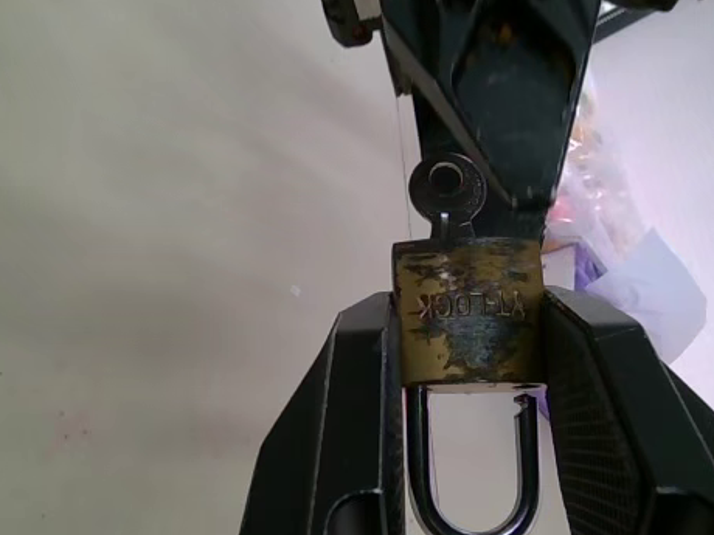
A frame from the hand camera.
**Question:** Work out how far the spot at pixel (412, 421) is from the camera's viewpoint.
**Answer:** About 9.5cm.

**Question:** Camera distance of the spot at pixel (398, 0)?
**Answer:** About 8.9cm.

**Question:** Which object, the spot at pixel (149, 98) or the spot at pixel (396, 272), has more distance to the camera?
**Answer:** The spot at pixel (149, 98).

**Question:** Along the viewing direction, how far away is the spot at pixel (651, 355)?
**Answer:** About 6.9cm.

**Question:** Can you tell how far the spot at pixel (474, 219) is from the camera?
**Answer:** About 10.3cm.

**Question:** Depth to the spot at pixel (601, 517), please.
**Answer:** About 6.5cm.

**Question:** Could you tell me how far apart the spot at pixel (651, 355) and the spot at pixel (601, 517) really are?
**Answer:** About 1.9cm.

